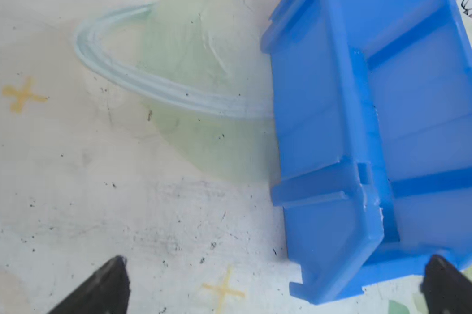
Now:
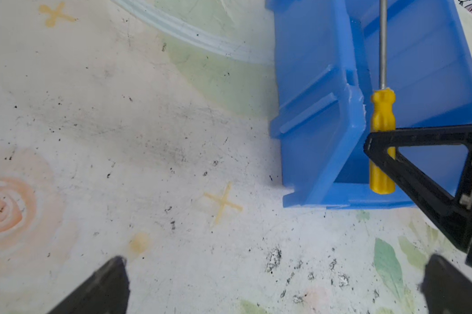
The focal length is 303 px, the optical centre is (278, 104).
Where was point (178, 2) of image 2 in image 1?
[163, 58]
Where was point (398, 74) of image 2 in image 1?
[407, 115]
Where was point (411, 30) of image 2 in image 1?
[421, 69]
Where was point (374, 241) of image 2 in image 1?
[387, 304]
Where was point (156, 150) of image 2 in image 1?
[146, 242]
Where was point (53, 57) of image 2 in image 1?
[21, 149]
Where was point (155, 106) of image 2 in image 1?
[142, 189]
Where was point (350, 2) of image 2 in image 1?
[352, 35]
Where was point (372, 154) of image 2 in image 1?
moved
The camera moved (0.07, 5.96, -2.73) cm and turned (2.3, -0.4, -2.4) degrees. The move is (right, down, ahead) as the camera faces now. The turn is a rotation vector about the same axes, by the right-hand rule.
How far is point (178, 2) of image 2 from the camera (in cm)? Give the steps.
Match in image 1: (163, 58)
Lens distortion: small, but non-square pixels can throw off triangulation
Depth by eye ≈ 28.4 cm
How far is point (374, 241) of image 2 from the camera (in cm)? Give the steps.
Match in image 1: (387, 304)
Lens distortion: small, but non-square pixels can throw off triangulation
Depth by eye ≈ 29.2 cm
